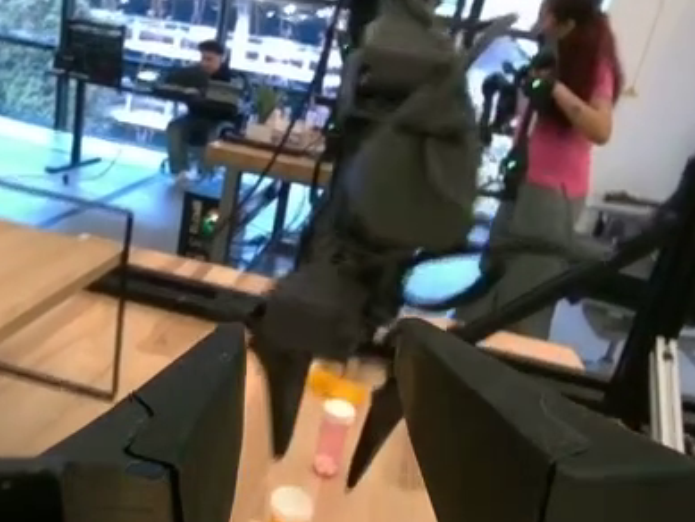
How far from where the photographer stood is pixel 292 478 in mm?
476

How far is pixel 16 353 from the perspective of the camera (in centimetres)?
54.0

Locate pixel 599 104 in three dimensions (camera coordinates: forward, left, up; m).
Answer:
(2.014, -0.817, 0.517)

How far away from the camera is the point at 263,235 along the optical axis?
3.117 metres

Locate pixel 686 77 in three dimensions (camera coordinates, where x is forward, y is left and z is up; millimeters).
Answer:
(3824, -2063, 1131)

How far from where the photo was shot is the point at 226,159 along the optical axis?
1956 mm

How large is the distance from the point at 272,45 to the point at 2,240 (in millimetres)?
3822

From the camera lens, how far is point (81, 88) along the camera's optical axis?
12.959ft

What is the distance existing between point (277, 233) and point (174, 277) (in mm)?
2447

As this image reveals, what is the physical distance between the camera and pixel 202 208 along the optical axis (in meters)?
2.729

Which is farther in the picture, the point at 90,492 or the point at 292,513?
the point at 292,513

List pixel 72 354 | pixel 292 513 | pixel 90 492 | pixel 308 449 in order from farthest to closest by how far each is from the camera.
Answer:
pixel 72 354
pixel 308 449
pixel 292 513
pixel 90 492

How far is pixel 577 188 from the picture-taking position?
2062 millimetres

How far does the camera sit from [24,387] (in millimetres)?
495

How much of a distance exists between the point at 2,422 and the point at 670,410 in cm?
64.6

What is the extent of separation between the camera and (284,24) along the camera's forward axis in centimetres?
390.1

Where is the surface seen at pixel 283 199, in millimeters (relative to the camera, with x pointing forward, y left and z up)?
(3314, 379, 356)

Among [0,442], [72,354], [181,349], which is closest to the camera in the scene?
[0,442]

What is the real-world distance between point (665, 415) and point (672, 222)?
19.9 cm

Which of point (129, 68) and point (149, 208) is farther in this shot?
point (129, 68)

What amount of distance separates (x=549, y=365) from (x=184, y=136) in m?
3.202

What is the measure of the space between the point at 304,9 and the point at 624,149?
2275 millimetres
